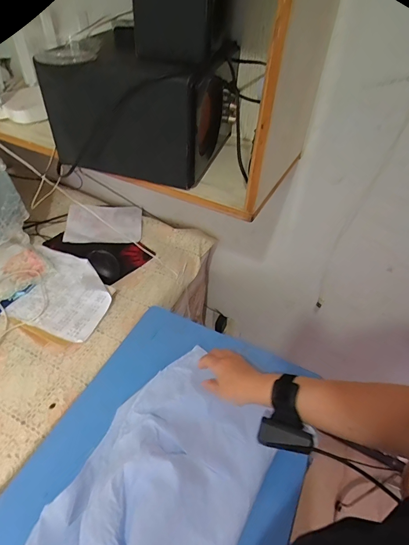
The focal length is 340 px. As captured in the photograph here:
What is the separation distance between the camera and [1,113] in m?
0.72

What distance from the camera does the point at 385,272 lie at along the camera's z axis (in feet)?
2.62

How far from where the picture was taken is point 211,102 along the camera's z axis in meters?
0.58

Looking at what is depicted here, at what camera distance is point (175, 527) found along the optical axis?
448 mm

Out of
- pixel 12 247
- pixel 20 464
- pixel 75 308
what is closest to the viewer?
pixel 20 464

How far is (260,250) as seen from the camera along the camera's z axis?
95.6 cm

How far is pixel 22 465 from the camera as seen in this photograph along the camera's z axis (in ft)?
1.82

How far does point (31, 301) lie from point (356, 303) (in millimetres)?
822

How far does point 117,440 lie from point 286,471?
0.877ft

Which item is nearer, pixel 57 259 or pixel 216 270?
pixel 57 259

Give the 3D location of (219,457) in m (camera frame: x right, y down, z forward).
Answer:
(0.023, 0.285, 0.523)

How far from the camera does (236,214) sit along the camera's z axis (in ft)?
1.76

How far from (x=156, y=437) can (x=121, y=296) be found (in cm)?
36.9

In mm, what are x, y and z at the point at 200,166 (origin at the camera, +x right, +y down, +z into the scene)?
(-6, -179, 574)

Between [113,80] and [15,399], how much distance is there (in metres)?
0.57

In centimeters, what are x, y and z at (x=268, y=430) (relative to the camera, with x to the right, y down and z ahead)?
(8.6, 21.1, 45.4)

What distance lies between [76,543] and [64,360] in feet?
1.04

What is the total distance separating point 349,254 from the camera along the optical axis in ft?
2.68

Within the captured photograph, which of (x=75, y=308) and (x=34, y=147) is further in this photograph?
(x=75, y=308)

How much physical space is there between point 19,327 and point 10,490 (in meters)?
0.31

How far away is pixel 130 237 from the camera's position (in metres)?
0.98

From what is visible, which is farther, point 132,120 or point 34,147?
point 34,147

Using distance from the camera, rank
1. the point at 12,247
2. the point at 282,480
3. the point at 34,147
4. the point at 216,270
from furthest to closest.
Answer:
the point at 216,270, the point at 12,247, the point at 34,147, the point at 282,480
